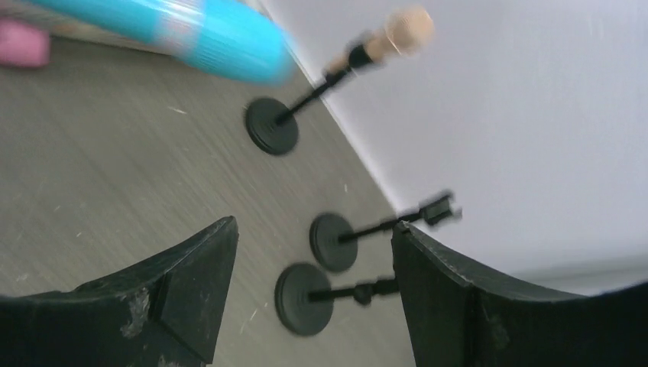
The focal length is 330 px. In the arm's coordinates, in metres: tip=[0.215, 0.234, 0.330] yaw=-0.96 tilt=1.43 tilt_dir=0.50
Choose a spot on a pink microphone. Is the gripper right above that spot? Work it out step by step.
Pink microphone: pixel (23, 38)
Where the gripper would land: (136, 314)
Error right in the picture ~ -0.186 m
Error up in the picture ~ 0.244 m
Picture right, in the arm's axes = (cos(yaw), sin(yaw)) = (cos(-0.96), sin(-0.96)) = (0.574, -0.819)
Picture up, in the arm's axes = (-sin(yaw), cos(yaw)) = (0.819, 0.574)
Move = error right * picture right + error up * picture up = -0.186 * (0.574, -0.819) + 0.244 * (0.819, 0.574) = (0.093, 0.292) m
New position = tip + move = (0.215, 0.234) + (0.093, 0.292) = (0.308, 0.526) m
Length of the move = sqrt(0.093**2 + 0.292**2) = 0.306 m
Lined up (within 0.02 m)? 0.306 >= 0.02, so no
